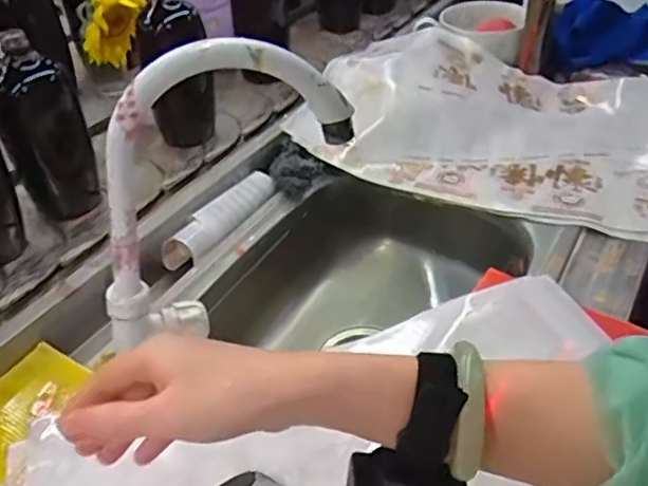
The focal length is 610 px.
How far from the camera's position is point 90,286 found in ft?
1.983

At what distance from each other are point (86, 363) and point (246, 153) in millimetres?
347

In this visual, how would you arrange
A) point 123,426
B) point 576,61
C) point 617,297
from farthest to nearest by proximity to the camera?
point 576,61 → point 617,297 → point 123,426

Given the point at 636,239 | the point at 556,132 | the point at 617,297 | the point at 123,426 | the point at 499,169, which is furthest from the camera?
the point at 556,132

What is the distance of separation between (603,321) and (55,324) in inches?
20.39

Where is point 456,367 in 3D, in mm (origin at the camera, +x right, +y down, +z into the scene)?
(75, 70, 346)

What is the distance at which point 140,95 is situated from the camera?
1.385 ft

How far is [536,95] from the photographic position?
0.930 meters

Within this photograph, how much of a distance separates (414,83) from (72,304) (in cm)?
53.3

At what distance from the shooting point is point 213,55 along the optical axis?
414 millimetres

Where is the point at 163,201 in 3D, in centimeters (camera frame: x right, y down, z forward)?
(-19.2, -5.0, 73.3)

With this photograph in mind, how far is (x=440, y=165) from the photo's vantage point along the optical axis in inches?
31.66

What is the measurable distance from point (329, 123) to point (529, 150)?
50.1 cm

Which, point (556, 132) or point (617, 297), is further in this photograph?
point (556, 132)

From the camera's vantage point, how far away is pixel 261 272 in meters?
0.868

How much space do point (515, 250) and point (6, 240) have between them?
0.573 m

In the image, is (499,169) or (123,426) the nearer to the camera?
(123,426)

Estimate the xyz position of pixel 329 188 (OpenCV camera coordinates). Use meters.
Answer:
(0.007, -0.070, 0.786)

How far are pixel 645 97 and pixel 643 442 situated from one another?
72.7cm

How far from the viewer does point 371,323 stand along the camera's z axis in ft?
2.450

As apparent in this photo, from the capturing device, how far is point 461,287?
30.58 inches

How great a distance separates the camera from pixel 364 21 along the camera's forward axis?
1159 millimetres

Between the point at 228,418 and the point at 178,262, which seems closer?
the point at 228,418
